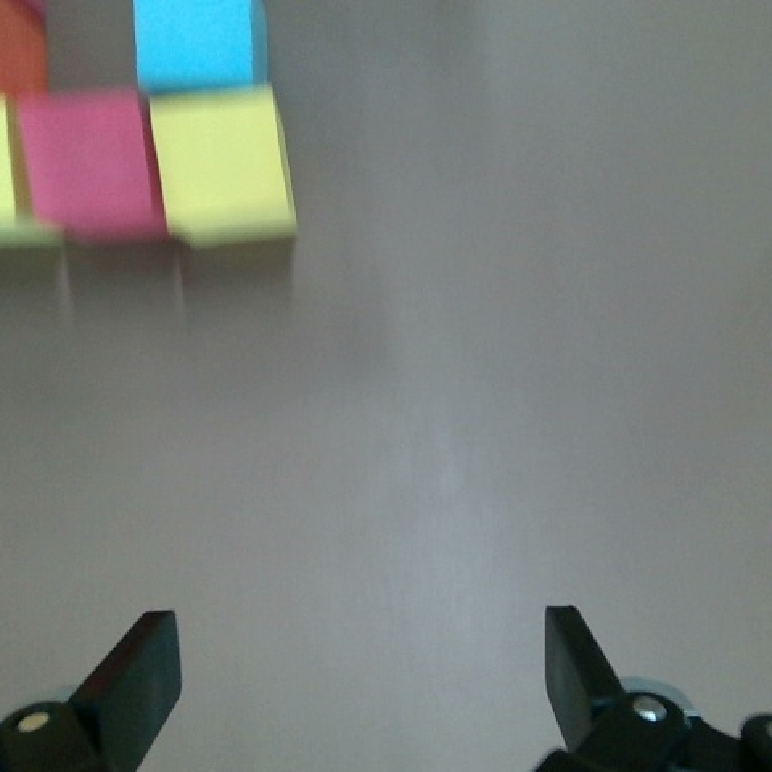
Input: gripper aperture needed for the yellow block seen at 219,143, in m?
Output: 0.064 m
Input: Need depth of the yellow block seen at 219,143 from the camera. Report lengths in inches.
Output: 12.4 in
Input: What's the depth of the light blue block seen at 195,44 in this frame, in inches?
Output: 12.1 in
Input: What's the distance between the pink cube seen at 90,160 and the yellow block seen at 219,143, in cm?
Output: 6.8 cm
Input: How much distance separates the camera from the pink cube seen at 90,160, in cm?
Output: 31.8 cm
